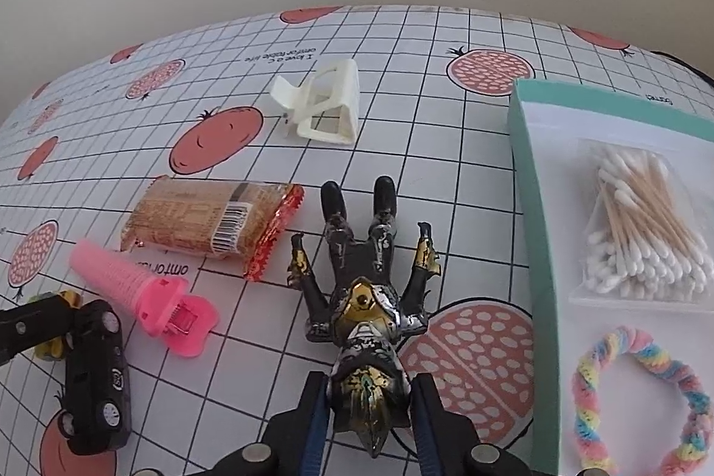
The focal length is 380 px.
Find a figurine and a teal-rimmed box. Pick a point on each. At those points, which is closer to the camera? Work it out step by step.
Figurine: at (367, 318), depth ≈ 12.6 cm
Teal-rimmed box: at (573, 95), depth ≈ 17.1 cm
Comparison: 12.6 < 17.1
Answer: figurine
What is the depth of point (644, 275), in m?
0.124
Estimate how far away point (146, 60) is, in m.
0.341
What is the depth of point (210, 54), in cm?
30.5
